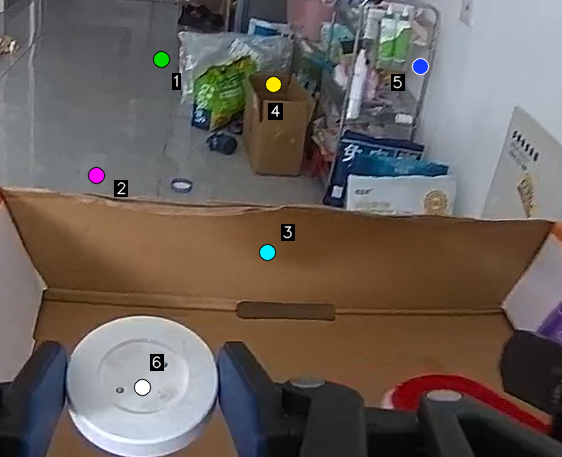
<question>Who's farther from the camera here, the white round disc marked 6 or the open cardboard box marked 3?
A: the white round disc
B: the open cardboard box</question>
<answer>B: the open cardboard box</answer>
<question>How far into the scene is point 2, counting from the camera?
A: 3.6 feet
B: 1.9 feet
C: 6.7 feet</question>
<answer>C: 6.7 feet</answer>
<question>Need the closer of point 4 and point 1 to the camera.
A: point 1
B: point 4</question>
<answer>B: point 4</answer>
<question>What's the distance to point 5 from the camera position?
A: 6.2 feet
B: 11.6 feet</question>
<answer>A: 6.2 feet</answer>
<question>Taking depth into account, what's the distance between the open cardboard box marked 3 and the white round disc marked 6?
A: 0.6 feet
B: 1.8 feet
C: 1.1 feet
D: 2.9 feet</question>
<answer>A: 0.6 feet</answer>
